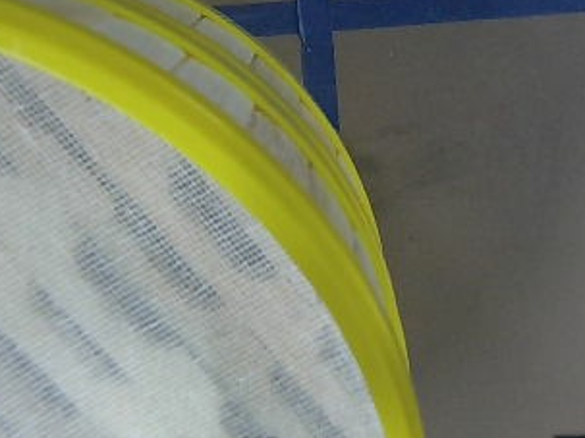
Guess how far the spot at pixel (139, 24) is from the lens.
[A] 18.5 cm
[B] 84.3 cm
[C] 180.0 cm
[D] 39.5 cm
A
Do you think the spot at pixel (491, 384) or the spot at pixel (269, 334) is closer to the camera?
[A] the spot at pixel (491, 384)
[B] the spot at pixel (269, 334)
B
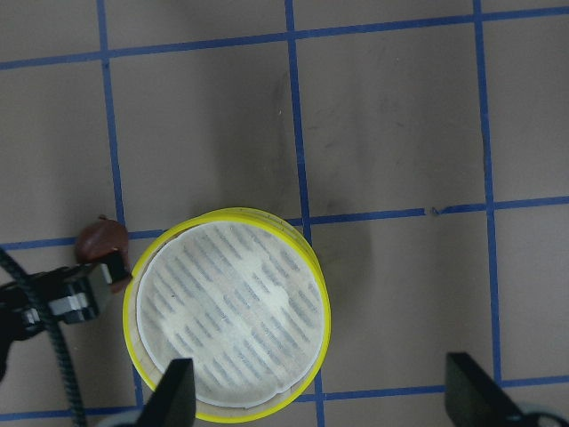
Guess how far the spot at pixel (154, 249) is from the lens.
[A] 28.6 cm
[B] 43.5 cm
B
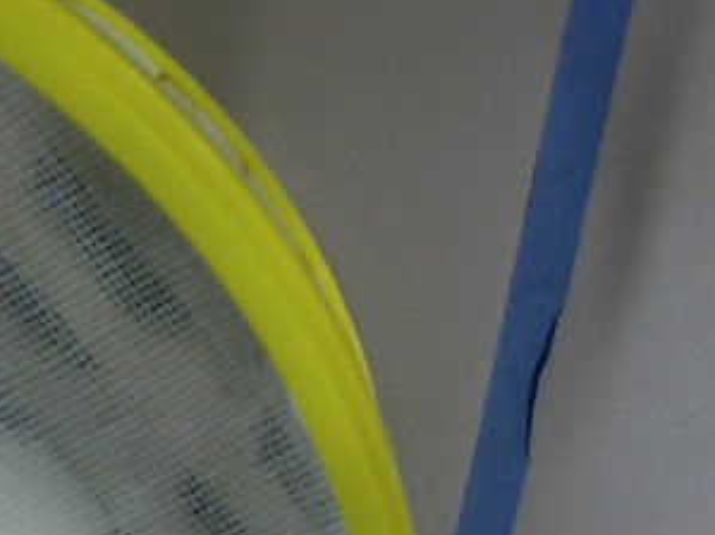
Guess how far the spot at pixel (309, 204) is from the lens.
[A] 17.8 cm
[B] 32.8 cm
A
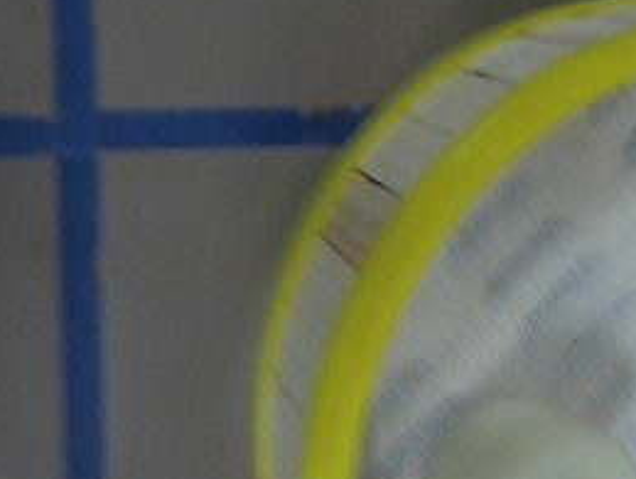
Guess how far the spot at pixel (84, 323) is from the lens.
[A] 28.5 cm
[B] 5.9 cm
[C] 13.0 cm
A
